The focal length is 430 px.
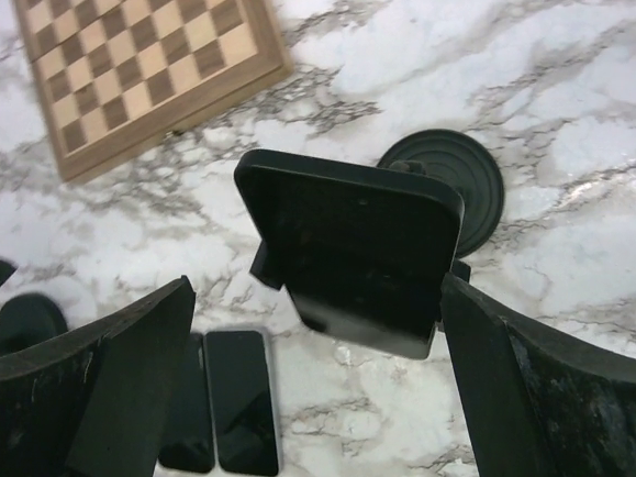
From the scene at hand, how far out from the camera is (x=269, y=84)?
1.348ft

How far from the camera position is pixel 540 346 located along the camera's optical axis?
8.5 cm

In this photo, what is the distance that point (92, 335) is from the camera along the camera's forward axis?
0.098m

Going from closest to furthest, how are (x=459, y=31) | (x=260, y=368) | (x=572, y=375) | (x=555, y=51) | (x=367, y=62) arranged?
(x=572, y=375)
(x=555, y=51)
(x=459, y=31)
(x=367, y=62)
(x=260, y=368)

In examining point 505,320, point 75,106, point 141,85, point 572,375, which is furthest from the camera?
point 75,106

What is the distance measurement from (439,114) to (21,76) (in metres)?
0.510

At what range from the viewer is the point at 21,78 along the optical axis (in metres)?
0.537

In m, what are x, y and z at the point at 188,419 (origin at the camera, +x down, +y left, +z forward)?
(0.186, 0.133, 0.449)

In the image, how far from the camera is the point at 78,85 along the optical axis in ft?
1.545

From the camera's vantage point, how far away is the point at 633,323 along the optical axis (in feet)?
1.031

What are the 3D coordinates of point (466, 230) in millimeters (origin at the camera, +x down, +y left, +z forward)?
(-7, -121, 348)

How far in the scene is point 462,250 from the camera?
0.351 meters

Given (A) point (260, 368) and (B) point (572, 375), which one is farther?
(A) point (260, 368)

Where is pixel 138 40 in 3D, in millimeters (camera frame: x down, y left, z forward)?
(-202, 183, 441)

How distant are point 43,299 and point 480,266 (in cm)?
49.1

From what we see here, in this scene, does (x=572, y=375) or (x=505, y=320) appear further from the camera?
(x=505, y=320)

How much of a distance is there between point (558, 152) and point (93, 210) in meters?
0.478

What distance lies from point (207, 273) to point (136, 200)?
4.67 inches

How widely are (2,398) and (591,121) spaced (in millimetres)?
381

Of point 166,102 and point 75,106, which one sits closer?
point 166,102

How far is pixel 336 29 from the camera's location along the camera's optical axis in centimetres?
39.3

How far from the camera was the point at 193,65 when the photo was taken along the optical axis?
419mm

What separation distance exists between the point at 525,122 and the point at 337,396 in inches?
11.33
